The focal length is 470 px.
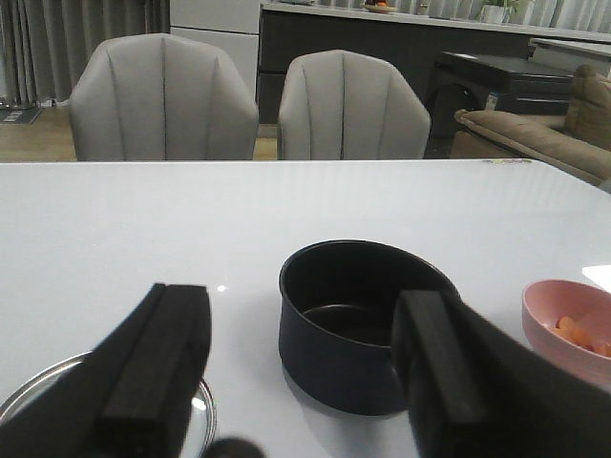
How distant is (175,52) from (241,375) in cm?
107.3

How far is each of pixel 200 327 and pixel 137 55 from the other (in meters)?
1.29

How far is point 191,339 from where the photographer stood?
0.307ft

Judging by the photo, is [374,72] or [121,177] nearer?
[121,177]

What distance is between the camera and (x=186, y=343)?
0.09 meters

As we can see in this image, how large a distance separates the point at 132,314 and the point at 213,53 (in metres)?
1.31

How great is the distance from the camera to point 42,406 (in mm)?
71

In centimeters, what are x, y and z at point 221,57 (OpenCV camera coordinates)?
(-23.9, -42.0, 131.4)

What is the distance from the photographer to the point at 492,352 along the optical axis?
8.4 cm

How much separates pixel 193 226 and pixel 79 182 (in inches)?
9.32

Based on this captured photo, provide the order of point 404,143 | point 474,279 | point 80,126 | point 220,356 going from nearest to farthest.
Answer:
point 220,356 < point 474,279 < point 80,126 < point 404,143

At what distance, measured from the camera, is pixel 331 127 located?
4.680 ft

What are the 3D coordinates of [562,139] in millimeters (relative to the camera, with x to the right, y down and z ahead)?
(860, -228, 1583)

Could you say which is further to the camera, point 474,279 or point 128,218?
point 128,218

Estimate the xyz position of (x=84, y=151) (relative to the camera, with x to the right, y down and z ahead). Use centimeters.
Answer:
(-55.2, -14.1, 117.4)

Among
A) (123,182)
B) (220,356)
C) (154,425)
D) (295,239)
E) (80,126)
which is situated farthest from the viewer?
(80,126)

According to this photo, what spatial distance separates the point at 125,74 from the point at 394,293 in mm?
1020

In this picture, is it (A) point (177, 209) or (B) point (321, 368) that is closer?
(B) point (321, 368)

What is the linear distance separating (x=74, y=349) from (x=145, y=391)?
430mm

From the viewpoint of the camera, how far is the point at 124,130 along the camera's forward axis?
1255mm

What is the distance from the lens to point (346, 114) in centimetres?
143.9

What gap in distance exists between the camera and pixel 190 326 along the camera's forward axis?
94mm

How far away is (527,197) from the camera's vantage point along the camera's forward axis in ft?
3.03
